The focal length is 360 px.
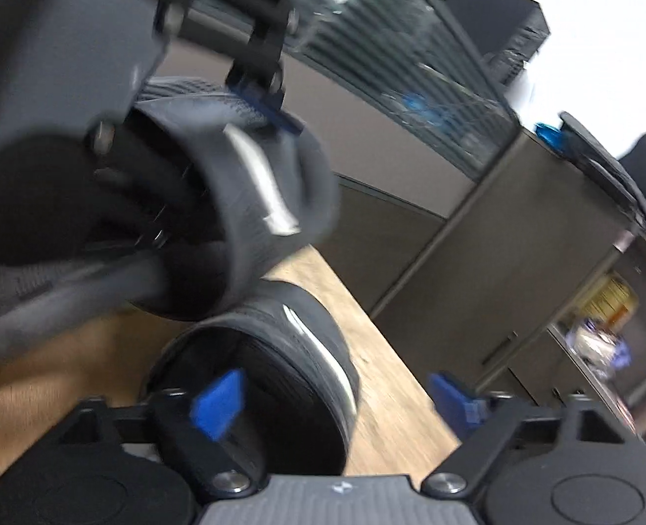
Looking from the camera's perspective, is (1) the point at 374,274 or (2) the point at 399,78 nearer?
(2) the point at 399,78

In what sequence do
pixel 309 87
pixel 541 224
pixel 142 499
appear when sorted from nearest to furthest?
pixel 142 499 < pixel 309 87 < pixel 541 224

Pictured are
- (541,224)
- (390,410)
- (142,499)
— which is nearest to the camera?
(142,499)

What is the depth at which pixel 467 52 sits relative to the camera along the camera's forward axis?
1.964 ft

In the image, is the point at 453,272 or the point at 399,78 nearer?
the point at 399,78

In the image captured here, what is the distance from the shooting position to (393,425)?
264 mm

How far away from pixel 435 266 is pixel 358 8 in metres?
0.786

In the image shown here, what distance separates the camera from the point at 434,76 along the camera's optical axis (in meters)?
0.617

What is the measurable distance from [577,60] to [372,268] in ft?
3.844

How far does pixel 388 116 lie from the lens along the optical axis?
635 millimetres

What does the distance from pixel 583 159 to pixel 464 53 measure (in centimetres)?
42.0

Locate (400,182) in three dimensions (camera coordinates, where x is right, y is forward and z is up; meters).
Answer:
(0.170, 0.797, 0.178)

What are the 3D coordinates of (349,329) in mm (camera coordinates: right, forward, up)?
(24, 339, -62)

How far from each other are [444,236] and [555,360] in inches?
18.95

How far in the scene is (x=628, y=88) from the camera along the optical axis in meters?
0.888

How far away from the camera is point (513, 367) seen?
2.855 ft

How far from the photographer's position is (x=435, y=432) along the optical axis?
28.2cm

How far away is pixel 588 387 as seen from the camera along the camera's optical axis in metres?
0.718

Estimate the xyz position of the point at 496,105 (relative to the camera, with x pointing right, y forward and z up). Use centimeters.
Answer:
(42.2, 78.4, 39.5)

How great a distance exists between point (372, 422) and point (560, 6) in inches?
68.22

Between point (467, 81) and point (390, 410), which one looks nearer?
point (390, 410)

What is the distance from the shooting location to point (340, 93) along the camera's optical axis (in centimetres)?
54.4

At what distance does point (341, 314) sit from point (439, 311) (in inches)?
30.26
